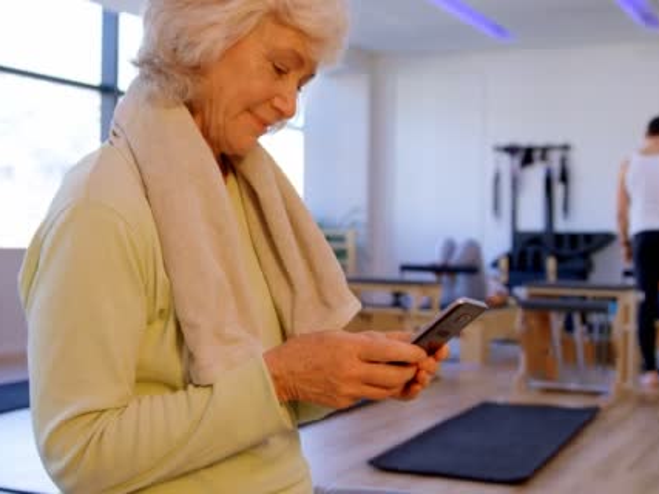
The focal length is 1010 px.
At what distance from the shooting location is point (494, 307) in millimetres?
6814

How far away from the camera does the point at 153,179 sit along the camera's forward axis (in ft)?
3.23

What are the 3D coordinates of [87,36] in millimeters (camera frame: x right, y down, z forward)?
(-1069, -930, 4432)

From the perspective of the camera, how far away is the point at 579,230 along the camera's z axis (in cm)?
914

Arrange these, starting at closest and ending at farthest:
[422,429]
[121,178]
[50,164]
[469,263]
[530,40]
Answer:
1. [121,178]
2. [422,429]
3. [50,164]
4. [469,263]
5. [530,40]

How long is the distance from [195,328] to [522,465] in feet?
9.15

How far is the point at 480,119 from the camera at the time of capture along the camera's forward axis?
9576 mm

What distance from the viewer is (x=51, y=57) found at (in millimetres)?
5523

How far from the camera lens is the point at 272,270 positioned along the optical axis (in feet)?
3.81

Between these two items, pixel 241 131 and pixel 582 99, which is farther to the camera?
pixel 582 99

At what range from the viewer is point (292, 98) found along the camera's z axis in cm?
110

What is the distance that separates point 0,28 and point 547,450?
2845 mm

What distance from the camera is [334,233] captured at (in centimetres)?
937

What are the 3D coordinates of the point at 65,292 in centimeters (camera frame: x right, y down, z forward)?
(-23, 4, 88)

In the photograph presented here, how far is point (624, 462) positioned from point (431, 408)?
1277 millimetres

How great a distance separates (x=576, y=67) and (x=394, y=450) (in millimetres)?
6186

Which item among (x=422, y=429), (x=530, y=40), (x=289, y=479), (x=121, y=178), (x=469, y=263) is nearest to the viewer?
(x=121, y=178)

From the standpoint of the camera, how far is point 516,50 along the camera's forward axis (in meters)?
9.40

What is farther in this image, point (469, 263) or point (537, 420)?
point (469, 263)

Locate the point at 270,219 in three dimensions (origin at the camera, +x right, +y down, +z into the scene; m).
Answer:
(-0.07, -0.03, 1.17)

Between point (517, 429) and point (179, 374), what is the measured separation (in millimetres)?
3442

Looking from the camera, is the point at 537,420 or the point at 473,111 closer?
the point at 537,420

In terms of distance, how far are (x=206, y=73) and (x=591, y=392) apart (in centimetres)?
468
